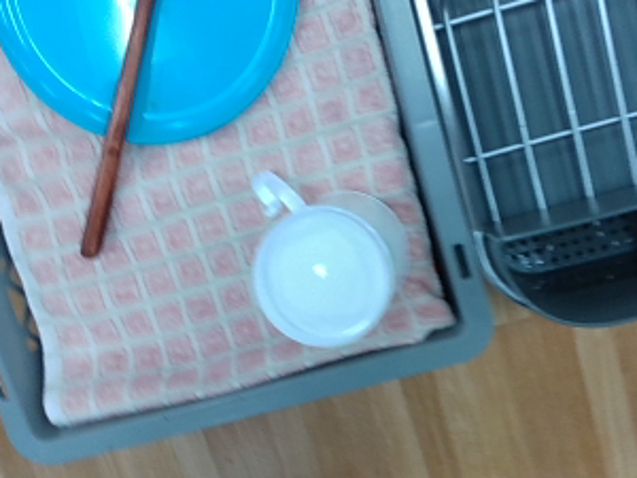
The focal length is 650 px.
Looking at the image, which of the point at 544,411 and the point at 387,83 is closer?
the point at 387,83

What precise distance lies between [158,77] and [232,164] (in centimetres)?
6.4

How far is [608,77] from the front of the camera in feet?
1.352

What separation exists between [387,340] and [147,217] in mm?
159

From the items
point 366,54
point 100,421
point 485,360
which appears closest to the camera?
point 366,54

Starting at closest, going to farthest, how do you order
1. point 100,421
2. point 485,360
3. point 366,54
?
1. point 366,54
2. point 100,421
3. point 485,360

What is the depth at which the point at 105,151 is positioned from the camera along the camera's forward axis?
1.223 feet

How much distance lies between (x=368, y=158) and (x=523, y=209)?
12.5 cm

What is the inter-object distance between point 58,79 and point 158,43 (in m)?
0.061

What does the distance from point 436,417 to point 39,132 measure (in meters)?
0.344

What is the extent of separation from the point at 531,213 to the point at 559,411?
0.174 meters

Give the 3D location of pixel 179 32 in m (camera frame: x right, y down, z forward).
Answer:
(-0.078, -0.115, 0.366)

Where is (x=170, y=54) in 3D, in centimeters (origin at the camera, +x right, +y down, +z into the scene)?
(-8.3, -10.4, 36.9)

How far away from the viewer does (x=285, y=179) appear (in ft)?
1.229

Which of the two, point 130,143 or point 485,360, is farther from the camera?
point 485,360

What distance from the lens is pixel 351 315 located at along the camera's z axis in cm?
30.8

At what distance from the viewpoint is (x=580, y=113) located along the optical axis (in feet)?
1.367

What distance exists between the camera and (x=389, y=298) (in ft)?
1.001

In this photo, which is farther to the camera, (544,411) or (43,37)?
(544,411)

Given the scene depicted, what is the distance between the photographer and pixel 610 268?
1.335 ft

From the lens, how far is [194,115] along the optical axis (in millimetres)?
375

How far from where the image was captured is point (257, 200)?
0.379 metres

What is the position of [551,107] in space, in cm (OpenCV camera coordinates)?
(15.0, -8.5, 41.9)
